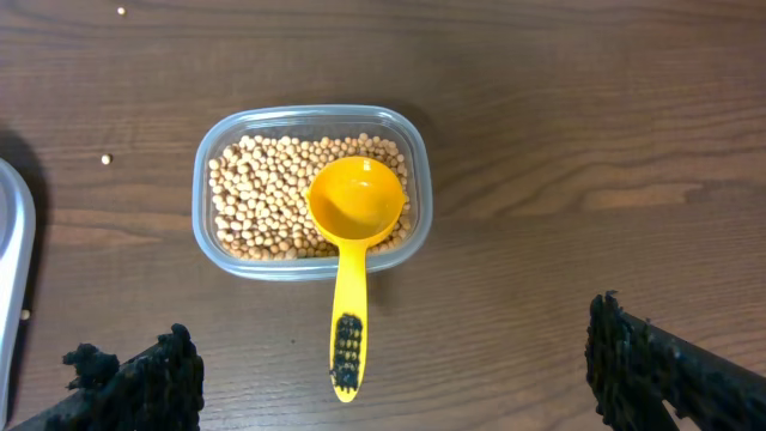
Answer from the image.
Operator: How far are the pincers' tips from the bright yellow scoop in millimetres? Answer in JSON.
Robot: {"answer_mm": 189}
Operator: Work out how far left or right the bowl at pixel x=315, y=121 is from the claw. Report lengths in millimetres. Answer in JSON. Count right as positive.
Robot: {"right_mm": -48}
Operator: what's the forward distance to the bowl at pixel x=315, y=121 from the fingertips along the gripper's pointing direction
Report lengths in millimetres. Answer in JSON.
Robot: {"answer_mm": 213}
